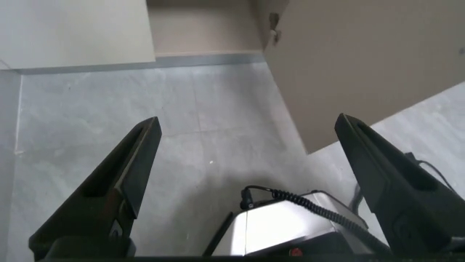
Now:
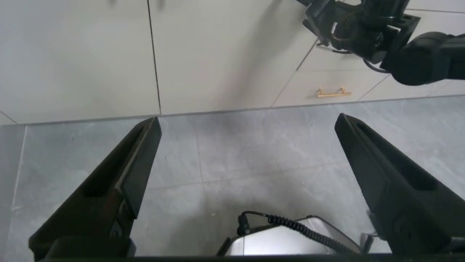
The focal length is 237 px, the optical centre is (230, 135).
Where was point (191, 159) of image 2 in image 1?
[189, 109]
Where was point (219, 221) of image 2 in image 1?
[217, 168]
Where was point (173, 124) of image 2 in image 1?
[170, 75]
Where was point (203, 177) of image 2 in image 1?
[201, 126]
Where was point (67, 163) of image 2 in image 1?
[66, 112]
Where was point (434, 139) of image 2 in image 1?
[437, 95]
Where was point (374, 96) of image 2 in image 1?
hidden
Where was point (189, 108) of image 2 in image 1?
[185, 54]
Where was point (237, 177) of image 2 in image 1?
[235, 127]
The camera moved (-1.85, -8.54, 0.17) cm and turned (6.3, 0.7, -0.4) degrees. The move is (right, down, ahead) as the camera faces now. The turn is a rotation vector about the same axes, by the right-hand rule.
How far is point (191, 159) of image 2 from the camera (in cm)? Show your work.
Same point in image 1: (189, 109)
Lens distortion: small
With the camera's turn undone = (189, 109) rotated by (-6.3, -0.7, 0.4) degrees = (186, 135)
Shift in y = 135 - 159 = -24 px
Pixels from centre = 135 - 135 = 0 px
Depth = (focal length * move down - pixels from centre * move ahead) / shift = (237 * (-8.54) - 0 * 0.17) / (-24) = (-2023.98 - 0) / (-24) = -2023.98 / (-24) = 84.3 cm
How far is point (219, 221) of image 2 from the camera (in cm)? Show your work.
Same point in image 1: (217, 168)
Lens distortion: small
With the camera's turn undone = (217, 168) rotated by (-6.3, -0.7, 0.4) degrees = (213, 195)
Shift in y = 195 - 221 = -26 px
Pixels from centre = 195 - 135 = 60 px
Depth = (focal length * move down - pixels from centre * move ahead) / shift = (237 * (-8.54) - 60 * 0.17) / (-26) = (-2023.98 - 10.2) / (-26) = -2034.18 / (-26) = 78.2 cm
